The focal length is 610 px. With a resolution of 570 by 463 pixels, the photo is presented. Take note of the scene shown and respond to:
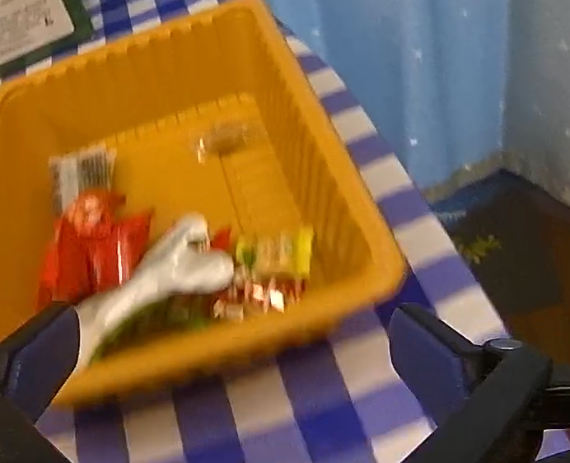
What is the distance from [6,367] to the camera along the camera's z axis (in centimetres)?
9.1

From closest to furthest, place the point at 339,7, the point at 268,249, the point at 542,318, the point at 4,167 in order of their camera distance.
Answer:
the point at 268,249 < the point at 4,167 < the point at 339,7 < the point at 542,318

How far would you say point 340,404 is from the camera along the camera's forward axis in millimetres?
285

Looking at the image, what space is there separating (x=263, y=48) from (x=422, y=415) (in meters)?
0.24

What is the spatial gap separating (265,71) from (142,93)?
0.10 meters

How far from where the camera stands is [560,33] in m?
0.92

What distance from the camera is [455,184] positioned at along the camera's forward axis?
1.26 meters

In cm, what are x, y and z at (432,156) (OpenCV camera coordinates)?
(28.5, -14.1, 116.4)

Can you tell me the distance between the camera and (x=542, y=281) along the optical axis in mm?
1145

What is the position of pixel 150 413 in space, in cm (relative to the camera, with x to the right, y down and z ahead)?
(-6.6, 9.3, 29.9)

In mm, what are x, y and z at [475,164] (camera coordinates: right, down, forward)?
(397, -132, 1235)

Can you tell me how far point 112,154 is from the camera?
41.5 centimetres

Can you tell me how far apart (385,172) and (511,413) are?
304 mm

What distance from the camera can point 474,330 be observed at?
0.964 feet

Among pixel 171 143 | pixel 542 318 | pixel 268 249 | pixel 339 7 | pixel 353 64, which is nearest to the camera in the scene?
pixel 268 249

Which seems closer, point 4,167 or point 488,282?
point 4,167

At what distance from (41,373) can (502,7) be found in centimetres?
101.8

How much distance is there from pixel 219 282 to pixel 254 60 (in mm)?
186

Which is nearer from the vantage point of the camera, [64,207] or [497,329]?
[497,329]

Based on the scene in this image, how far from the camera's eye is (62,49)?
0.54 meters

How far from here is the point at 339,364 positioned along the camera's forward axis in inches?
11.75

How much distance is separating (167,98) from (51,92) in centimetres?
8.6

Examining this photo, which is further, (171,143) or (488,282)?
(488,282)
